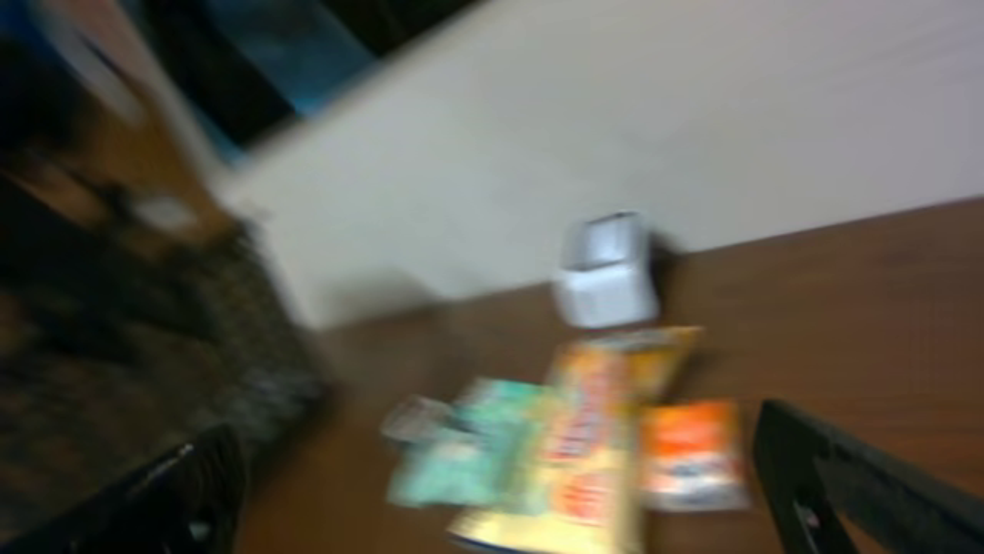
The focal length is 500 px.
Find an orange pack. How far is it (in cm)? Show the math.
Pixel: (692, 443)
Endpoints: (694, 403), (694, 510)
Apparent size = 510 - 403 = 107 px
True size ≈ 6.7 cm
Depth = focal length · true size / apparent size = 500 · 6.7 / 107 = 31.3 cm
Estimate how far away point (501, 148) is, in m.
0.667
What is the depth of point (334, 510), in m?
0.464
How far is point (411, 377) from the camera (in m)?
0.640
